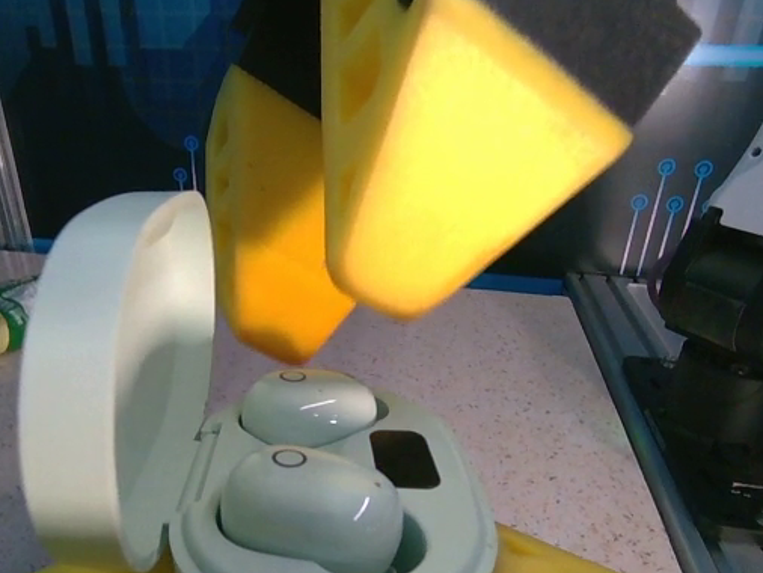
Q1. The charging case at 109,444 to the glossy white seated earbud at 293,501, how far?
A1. ~0.022 m

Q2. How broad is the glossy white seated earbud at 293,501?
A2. That'd be about 0.012 m.

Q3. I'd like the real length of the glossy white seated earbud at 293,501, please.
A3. It's about 0.020 m long.

